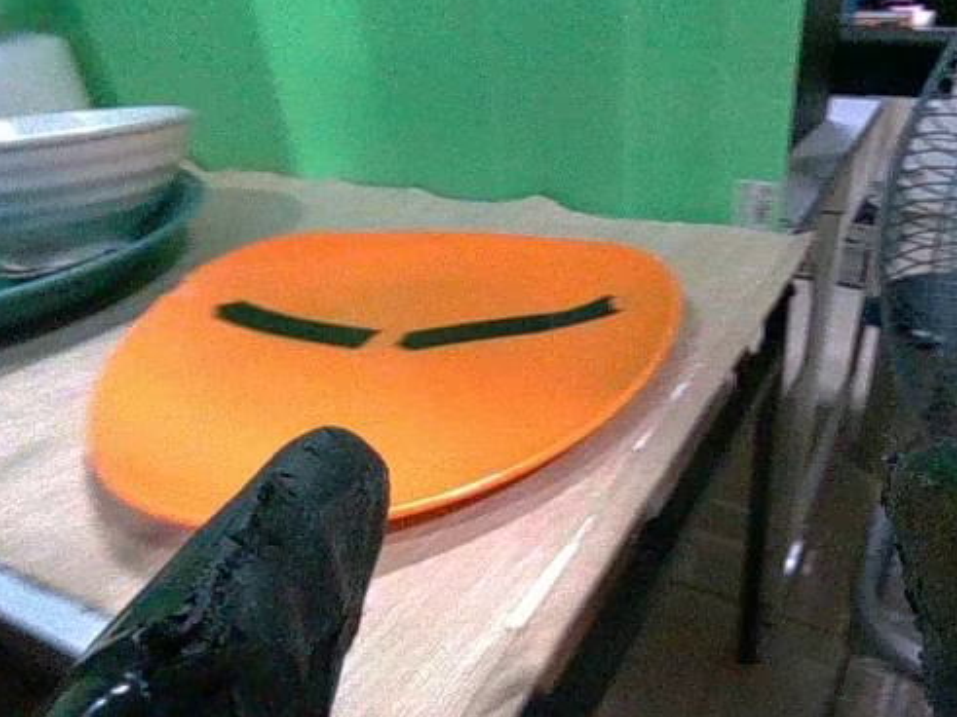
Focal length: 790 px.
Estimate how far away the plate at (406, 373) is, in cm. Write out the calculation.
True span ≈ 20.4 cm
Opposite edges: (98, 385), (659, 364)
Span in pixels = sqrt((659 - 98)^2 + (385 - 364)^2) = 561 px
Distance = focal length * true span / span in pixels = 790 * 20.4 / 561 = 28.7 cm
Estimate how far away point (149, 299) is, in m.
0.374
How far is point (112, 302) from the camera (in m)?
0.370
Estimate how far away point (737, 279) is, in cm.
36.0
